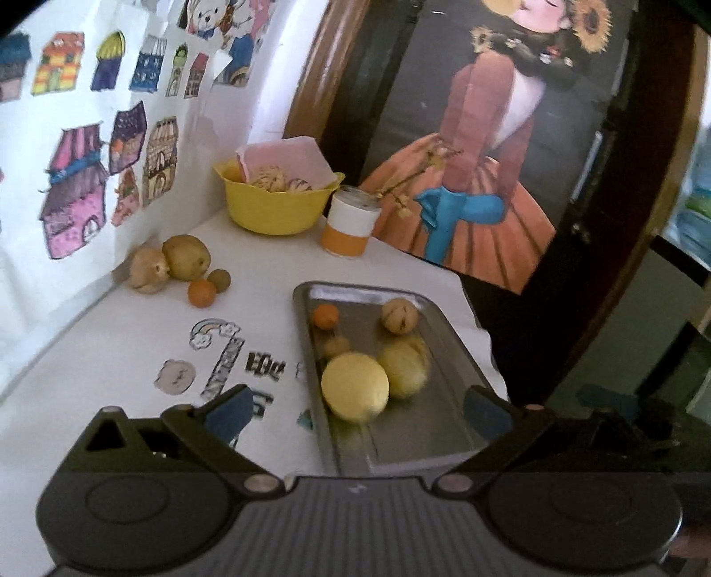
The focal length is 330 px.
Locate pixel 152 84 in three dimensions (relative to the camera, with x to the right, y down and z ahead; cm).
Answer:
(-20.1, -21.8, 21.8)

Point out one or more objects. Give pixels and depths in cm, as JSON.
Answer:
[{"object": "round yellow fruit", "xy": [354, 386], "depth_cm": 25.5}, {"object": "metal tray", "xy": [449, 350], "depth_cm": 40.2}, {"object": "tabletop", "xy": [111, 355], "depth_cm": 23.3}, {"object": "tan striped fruit", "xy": [400, 315], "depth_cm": 39.0}]

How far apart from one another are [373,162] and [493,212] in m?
0.357

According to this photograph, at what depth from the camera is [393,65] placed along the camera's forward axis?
65.3cm

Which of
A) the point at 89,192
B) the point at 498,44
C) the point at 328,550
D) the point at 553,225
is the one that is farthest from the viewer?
the point at 553,225

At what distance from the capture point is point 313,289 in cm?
41.9

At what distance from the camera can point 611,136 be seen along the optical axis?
66.4 centimetres

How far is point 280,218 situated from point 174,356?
0.287 m

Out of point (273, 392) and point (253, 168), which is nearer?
point (273, 392)

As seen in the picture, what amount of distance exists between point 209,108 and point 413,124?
0.538 metres

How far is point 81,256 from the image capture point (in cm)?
21.8

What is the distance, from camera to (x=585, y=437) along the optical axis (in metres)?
0.067

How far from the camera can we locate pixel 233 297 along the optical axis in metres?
0.367

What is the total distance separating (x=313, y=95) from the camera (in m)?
0.524

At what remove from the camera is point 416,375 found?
29.5 centimetres

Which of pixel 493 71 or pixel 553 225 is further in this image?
pixel 553 225

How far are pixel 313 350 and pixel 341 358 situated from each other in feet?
0.190

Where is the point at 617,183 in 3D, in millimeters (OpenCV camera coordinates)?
(790, -377, 714)
